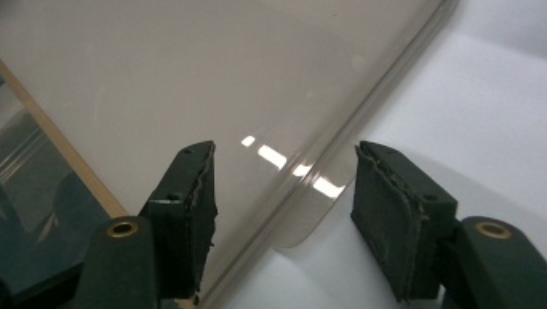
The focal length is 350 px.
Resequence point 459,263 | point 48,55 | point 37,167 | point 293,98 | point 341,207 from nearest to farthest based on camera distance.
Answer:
point 459,263 < point 341,207 < point 293,98 < point 37,167 < point 48,55

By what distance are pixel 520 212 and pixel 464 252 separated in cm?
4.7

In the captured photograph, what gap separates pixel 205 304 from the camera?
108mm

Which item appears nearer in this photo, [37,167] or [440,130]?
[440,130]

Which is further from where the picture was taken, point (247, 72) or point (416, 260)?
point (247, 72)

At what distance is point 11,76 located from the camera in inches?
7.99

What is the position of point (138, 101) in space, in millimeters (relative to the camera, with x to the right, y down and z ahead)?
(-64, -25, 161)

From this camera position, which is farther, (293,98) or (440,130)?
(293,98)

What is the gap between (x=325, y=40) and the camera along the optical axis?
5.76 inches

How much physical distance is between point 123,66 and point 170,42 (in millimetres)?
28

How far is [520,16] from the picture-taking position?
0.416ft

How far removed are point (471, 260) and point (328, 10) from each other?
124 mm

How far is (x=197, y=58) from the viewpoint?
163 millimetres

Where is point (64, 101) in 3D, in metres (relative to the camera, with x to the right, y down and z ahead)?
(-0.110, -0.028, 0.176)

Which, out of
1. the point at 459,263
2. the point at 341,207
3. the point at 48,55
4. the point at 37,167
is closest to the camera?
the point at 459,263

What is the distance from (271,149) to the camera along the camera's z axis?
129mm

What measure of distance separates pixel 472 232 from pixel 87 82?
184mm

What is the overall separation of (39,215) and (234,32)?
0.394 feet

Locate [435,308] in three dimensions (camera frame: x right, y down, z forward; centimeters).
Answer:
(4.1, 3.8, 9.0)

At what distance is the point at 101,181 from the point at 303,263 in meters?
0.092

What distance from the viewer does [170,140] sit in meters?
0.144

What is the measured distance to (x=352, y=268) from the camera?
0.338 feet

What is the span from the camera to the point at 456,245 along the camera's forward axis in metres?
0.068
